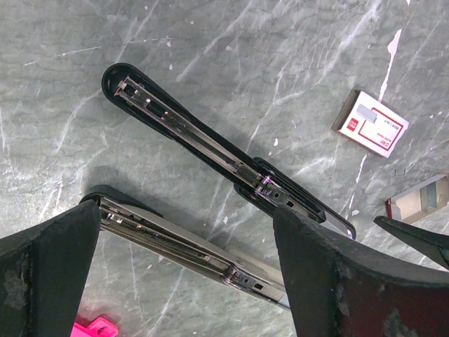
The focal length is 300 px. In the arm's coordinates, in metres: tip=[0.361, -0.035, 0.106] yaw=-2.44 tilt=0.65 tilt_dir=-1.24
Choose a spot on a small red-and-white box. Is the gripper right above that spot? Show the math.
Small red-and-white box: pixel (366, 122)
Going straight down, the gripper lands at: (157, 156)
Offset right in the image ~ 0.187 m
Offset up in the image ~ 0.026 m
Image right, in the arm's axes = (cos(yaw), sin(yaw)) = (cos(-2.44), sin(-2.44)) = (-0.764, -0.645)
Image up, in the arm's axes = (-sin(yaw), cos(yaw)) = (0.645, -0.764)
Move = offset right * image right + offset up * image up = 0.187 * (-0.764, -0.645) + 0.026 * (0.645, -0.764) = (-0.126, -0.140) m
Goal = tip + move = (0.361, -0.035) + (-0.126, -0.140) = (0.235, -0.175) m
Length of the move = sqrt((-0.126)**2 + (-0.140)**2) = 0.188 m
Lined up (within 0.02 m)? 0.188 >= 0.02, so no
